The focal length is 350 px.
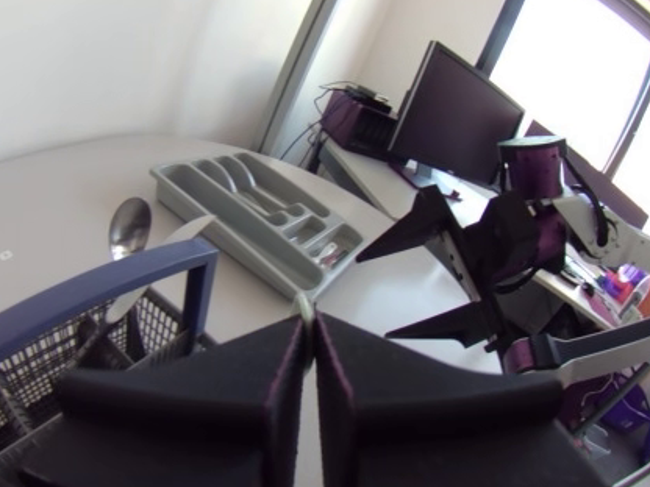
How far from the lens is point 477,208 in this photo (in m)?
1.573

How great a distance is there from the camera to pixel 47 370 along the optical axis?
21.4cm

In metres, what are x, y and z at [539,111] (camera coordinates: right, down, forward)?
(1.399, -0.830, 1.869)

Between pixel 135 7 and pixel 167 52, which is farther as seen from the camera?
pixel 167 52

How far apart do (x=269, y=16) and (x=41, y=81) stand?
77.5 cm

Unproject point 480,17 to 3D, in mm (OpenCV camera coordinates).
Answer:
(979, -1371, 1706)

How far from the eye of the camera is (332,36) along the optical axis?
4.870 ft

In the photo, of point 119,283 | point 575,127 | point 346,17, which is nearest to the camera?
point 119,283

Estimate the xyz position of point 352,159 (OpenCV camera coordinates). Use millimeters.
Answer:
(105, -317, 1317)

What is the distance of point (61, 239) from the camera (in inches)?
15.94

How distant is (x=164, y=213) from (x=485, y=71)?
2073mm

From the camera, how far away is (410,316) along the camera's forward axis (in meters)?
0.627

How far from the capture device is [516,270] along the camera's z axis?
287 mm

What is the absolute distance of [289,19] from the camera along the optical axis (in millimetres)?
1093

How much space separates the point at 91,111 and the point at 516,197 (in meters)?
0.809

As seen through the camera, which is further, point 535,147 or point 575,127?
point 575,127

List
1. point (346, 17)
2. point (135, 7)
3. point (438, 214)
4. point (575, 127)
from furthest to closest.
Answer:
point (575, 127)
point (346, 17)
point (135, 7)
point (438, 214)

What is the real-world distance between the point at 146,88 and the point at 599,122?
8.193 ft

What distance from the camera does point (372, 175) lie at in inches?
50.01

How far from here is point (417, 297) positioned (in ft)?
2.266

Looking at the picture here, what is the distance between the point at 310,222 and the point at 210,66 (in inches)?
23.76

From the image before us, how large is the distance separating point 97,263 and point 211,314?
0.176 meters

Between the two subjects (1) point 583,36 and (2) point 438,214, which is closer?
(2) point 438,214
